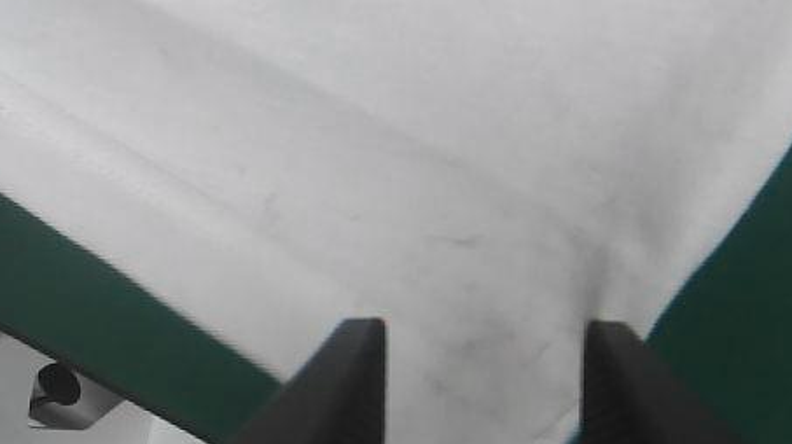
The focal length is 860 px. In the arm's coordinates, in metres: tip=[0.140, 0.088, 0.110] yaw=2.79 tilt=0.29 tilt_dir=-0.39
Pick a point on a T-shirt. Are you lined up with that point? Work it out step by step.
T-shirt: at (443, 39)
Spot straight below the gripper: (535, 274)
Offset right in the image ≈ -0.019 m
Offset up in the image ≈ 0.040 m
Image right, in the arm's axes = (cos(yaw), sin(yaw)) = (cos(2.79), sin(2.79)) = (-0.939, 0.344)
Image up, in the arm's axes = (-sin(yaw), cos(yaw)) = (-0.344, -0.939)
Move = offset right × image right + offset up × image up = -0.019 × (-0.939, 0.344) + 0.040 × (-0.344, -0.939) = (0.004, -0.044) m
New position = tip + move = (0.140, 0.088) + (0.004, -0.044) = (0.144, 0.044) m
Distance to move = √(0.004² + (-0.044)²) = 0.044 m
Lined up (within 0.02 m)? 0.044 ≥ 0.02, so no
